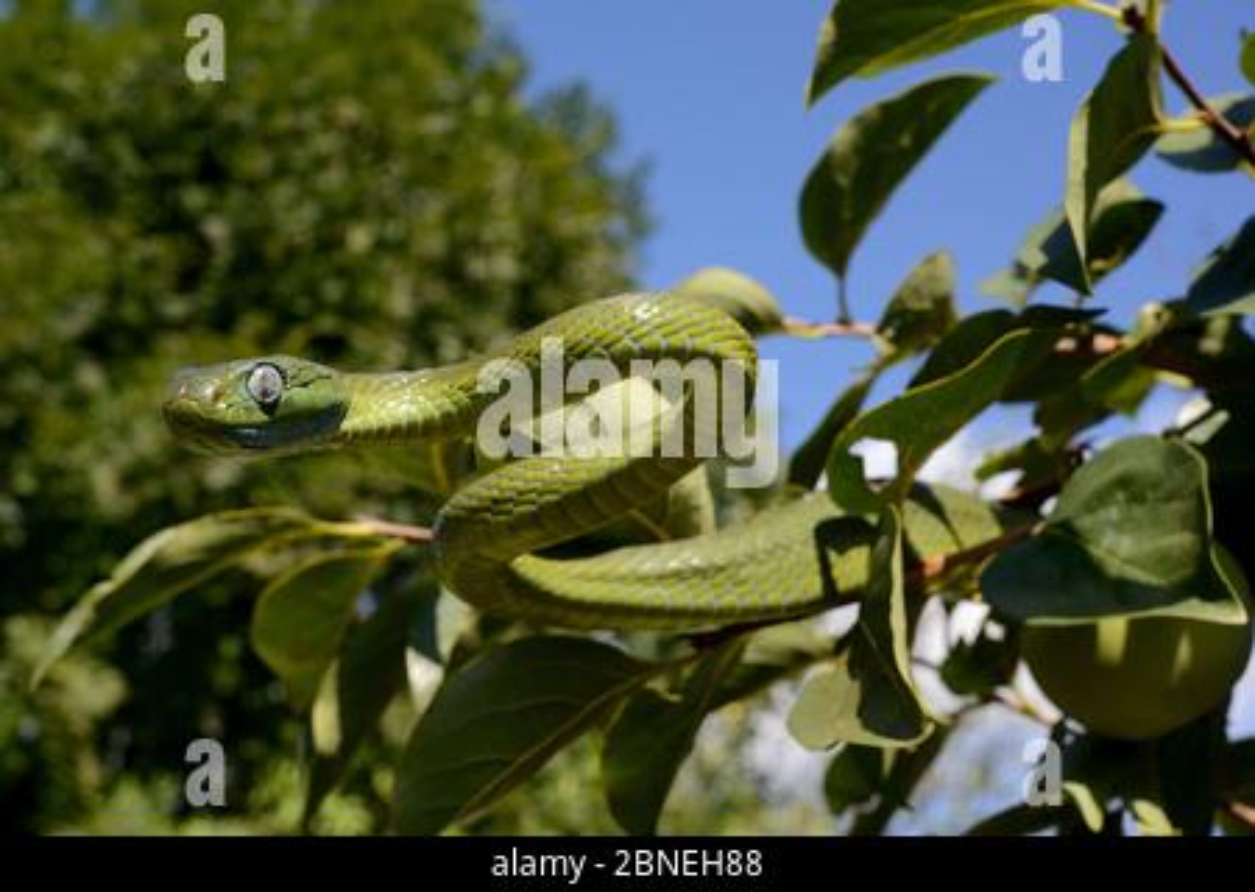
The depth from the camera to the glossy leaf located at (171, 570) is 493 millimeters.
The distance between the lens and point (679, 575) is 424 millimeters.
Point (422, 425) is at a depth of 412 millimeters.
